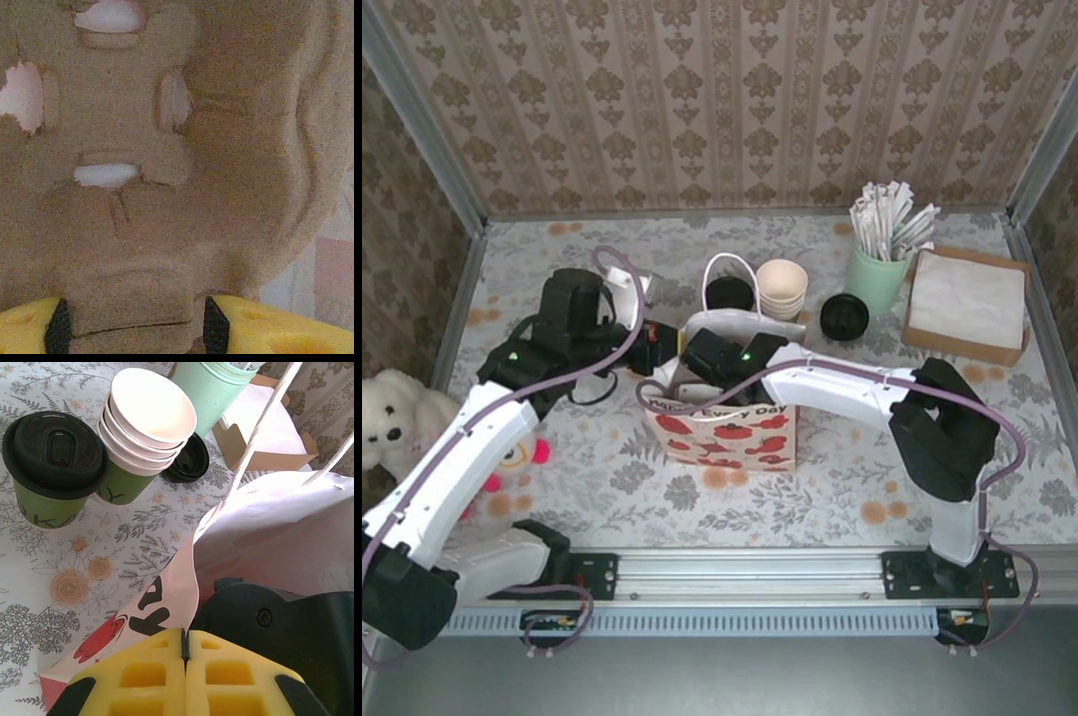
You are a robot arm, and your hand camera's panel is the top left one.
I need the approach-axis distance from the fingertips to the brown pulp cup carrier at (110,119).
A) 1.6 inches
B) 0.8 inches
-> A) 1.6 inches
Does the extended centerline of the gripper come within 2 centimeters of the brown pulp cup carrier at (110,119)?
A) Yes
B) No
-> B) No
